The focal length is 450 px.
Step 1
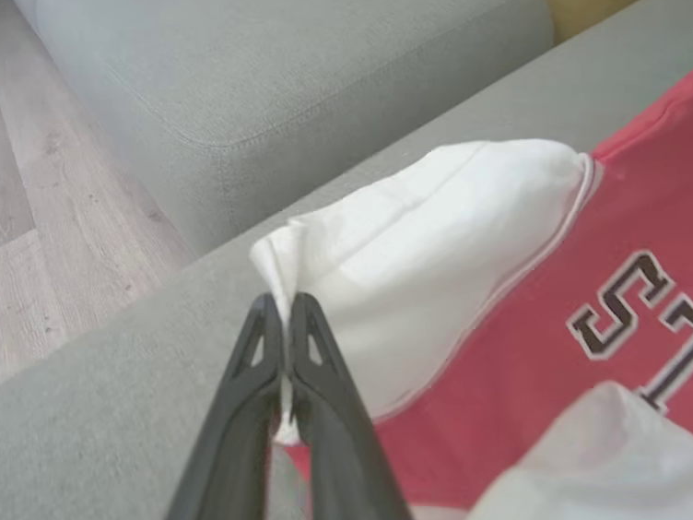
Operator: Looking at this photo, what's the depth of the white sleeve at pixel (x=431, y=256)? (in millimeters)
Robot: 129
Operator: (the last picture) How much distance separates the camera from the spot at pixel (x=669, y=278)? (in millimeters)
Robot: 236
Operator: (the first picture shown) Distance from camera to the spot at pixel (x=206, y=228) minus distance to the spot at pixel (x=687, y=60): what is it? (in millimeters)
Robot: 153
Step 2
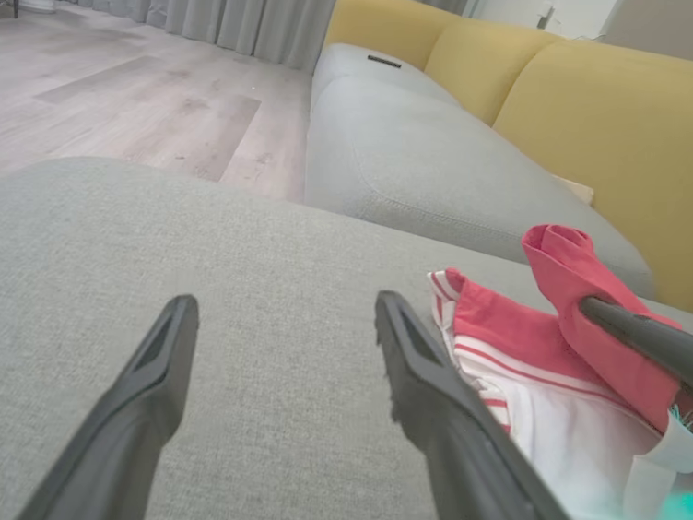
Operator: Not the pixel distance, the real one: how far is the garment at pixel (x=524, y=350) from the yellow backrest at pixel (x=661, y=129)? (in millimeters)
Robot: 922
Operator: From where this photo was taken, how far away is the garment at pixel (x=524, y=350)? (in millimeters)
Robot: 301
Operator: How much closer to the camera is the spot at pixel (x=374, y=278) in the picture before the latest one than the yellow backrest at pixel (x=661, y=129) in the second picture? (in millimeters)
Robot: 864
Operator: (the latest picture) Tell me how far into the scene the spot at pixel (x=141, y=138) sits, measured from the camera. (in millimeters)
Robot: 1436
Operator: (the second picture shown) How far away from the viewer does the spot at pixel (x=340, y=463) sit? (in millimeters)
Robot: 222
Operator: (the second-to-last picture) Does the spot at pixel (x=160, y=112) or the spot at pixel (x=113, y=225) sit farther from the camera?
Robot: spot at pixel (x=113, y=225)
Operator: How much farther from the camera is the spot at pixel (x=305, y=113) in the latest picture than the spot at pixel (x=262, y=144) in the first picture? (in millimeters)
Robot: 1944
